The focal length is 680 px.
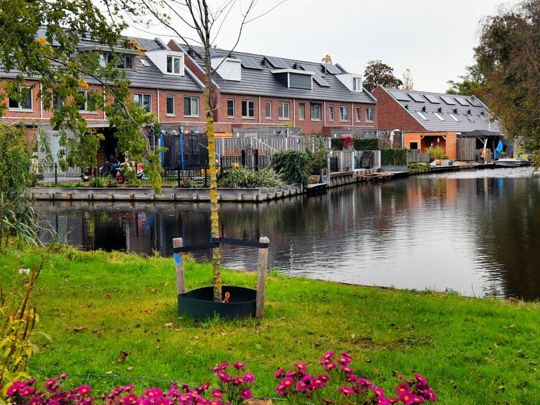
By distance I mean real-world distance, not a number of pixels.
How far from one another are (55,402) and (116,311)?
5.17 meters

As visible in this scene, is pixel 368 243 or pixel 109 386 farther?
pixel 368 243

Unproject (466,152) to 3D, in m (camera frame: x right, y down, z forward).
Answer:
(17.81, -4.54, 60.70)

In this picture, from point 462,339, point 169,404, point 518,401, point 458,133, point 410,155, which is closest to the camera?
point 169,404

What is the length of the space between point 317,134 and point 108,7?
27.4 metres

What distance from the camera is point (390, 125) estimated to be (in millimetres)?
60915

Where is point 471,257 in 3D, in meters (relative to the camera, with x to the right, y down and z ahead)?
(4.59, 1.26, 15.27)

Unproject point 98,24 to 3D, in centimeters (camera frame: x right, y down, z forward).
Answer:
(-275, -287, 1104)

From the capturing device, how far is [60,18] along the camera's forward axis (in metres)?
10.8

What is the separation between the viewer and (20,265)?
34.8 ft

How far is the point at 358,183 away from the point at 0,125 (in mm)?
27769

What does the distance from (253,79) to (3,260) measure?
39.8 meters

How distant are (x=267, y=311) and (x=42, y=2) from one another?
6202 mm

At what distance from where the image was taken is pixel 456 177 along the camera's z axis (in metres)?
44.8

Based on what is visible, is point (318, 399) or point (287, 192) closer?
point (318, 399)

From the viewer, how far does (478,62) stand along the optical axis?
39886 mm

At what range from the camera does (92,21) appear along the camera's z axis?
1095cm

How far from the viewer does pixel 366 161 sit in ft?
148

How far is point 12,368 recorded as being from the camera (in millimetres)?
4229

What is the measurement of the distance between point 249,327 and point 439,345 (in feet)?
6.72

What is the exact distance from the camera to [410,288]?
1159 cm

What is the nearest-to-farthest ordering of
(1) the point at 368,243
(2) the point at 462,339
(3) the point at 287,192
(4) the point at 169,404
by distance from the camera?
(4) the point at 169,404 < (2) the point at 462,339 < (1) the point at 368,243 < (3) the point at 287,192

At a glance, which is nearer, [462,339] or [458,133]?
[462,339]
